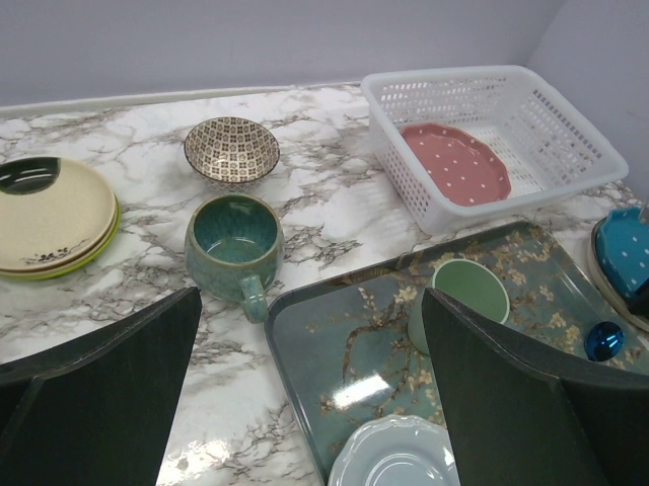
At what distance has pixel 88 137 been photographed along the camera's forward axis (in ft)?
1.76

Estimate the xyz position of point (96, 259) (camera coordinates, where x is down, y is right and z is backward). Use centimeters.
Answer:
(1.3, -25.9, -44.2)

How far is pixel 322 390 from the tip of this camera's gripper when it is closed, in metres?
0.29

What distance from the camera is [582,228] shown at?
24.94 inches

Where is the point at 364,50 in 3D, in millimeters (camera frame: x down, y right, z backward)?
(-353, 66, -704)

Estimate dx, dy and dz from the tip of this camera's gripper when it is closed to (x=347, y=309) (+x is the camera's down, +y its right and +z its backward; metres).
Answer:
(0.053, 0.030, -0.315)

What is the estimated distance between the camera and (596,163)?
0.62m

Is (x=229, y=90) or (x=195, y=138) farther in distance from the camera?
(x=229, y=90)

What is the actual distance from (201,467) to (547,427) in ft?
1.20

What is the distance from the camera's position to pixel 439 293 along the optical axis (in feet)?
0.46

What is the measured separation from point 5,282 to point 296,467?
0.35 m

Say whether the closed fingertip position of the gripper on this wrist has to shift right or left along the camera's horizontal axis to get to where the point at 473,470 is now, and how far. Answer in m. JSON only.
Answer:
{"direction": "right", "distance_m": 0.044}

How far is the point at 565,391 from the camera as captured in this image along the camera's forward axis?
2.42 inches

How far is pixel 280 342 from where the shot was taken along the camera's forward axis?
0.43 meters

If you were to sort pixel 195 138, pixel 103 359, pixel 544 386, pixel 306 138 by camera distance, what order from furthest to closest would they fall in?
pixel 306 138, pixel 195 138, pixel 103 359, pixel 544 386

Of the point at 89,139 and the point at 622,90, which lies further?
the point at 622,90

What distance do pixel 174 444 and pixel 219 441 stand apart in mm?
39

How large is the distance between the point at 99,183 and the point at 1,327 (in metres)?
0.18

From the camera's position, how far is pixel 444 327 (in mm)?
124

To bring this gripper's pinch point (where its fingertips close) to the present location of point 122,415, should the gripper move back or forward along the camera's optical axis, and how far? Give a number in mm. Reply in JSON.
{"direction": "back", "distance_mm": 54}

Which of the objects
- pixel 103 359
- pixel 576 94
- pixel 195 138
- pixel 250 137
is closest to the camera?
pixel 103 359

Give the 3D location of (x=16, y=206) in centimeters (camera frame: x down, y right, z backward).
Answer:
(-4.6, -34.3, -43.4)

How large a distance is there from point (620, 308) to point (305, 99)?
0.56 m

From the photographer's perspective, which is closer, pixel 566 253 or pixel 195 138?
pixel 195 138

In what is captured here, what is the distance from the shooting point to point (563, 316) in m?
0.52

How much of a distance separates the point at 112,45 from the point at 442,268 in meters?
0.53

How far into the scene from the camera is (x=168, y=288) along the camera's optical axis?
440mm
